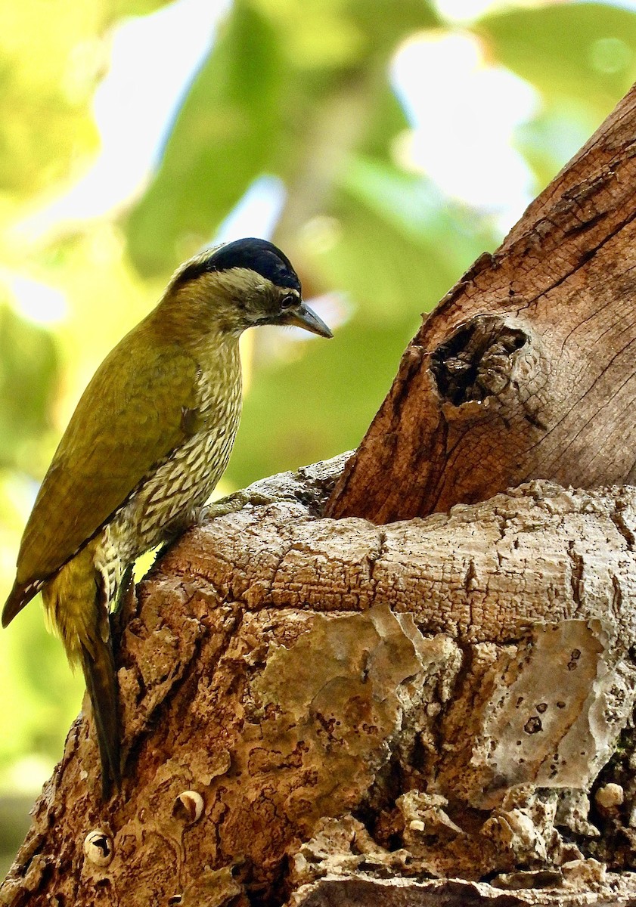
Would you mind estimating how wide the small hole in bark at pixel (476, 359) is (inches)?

Around 1.5 inches, I'd say.

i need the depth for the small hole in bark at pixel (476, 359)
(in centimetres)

59.8 centimetres or so.

